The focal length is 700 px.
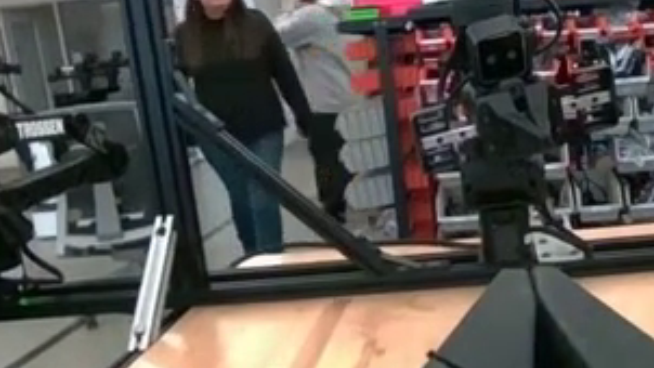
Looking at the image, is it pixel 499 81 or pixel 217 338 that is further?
pixel 217 338

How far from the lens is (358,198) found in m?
2.933

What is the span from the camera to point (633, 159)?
2083 mm

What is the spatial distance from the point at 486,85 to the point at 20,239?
584 mm

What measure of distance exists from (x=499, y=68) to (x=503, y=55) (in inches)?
0.47

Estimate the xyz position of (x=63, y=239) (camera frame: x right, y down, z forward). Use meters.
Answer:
(-1.125, 0.240, 3.341)

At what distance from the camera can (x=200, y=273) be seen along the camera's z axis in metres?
0.825

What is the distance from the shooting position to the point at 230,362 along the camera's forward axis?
667 millimetres

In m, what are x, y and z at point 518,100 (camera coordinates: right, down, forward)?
(0.163, -0.071, 0.580)

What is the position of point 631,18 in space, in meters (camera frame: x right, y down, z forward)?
(0.946, -0.519, 2.069)

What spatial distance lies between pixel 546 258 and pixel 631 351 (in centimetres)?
71.1

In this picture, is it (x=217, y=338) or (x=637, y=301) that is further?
(x=217, y=338)

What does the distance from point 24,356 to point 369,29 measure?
6.296 feet

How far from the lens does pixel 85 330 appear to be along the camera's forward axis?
10.790ft

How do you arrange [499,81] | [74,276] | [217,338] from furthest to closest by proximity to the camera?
[74,276]
[217,338]
[499,81]

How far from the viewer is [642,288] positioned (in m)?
0.666

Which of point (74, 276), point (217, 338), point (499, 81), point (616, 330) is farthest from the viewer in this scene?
point (74, 276)

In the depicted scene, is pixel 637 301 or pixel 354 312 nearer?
pixel 637 301

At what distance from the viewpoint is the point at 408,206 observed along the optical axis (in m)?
2.682

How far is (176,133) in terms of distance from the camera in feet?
2.609

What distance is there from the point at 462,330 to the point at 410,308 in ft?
2.138

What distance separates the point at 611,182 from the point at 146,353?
1.838 meters

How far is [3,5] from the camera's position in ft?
16.895
